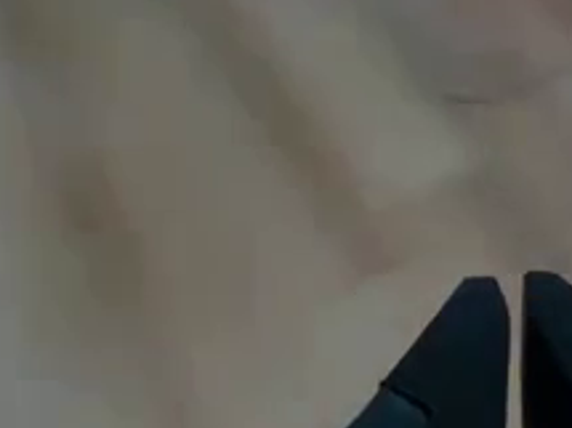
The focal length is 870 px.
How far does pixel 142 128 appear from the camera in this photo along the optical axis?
0.36 metres

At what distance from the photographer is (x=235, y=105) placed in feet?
1.19

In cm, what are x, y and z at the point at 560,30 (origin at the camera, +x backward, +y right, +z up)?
(-36.8, 12.2, 8.2)

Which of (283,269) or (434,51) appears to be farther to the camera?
(434,51)

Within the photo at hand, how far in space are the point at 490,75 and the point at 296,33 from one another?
3.49 inches

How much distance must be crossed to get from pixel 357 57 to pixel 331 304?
121 mm

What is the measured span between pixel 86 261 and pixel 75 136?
6.2 cm

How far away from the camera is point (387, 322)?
0.30 meters

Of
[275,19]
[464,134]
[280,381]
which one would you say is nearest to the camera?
[280,381]

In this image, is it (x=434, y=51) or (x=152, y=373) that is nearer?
(x=152, y=373)

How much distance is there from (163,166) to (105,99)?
0.154ft

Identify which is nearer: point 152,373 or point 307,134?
point 152,373

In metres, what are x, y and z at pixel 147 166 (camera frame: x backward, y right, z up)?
(-0.349, -0.053, 0.019)

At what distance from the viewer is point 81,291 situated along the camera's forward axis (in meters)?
0.32

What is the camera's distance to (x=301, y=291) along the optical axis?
30.8 centimetres

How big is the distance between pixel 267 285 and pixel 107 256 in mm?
60

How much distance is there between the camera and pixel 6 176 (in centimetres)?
35.4

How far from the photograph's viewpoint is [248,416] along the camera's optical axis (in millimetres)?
285

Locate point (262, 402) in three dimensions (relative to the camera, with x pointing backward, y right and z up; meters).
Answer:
(-0.286, -0.007, -0.060)

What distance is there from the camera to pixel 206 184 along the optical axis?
1.116 feet

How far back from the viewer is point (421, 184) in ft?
1.08

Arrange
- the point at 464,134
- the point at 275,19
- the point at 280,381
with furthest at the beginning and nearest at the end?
the point at 275,19 > the point at 464,134 > the point at 280,381

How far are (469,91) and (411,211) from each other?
0.216 feet
